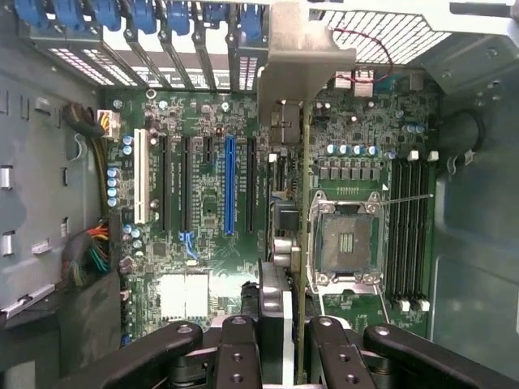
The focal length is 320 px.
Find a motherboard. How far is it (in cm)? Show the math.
Location: (203, 181)
Edge pixels: (110, 213), (431, 205)
Size in pixels = √((431 − 110)² + (213 − 205)²) = 321 px
Real size ≈ 31.6 cm
Distance from the camera = focal length × real size / size in pixels = 320 × 31.6 / 321 = 31.5 cm
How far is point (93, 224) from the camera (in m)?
0.288
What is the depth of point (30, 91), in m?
0.200
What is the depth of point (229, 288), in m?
0.313
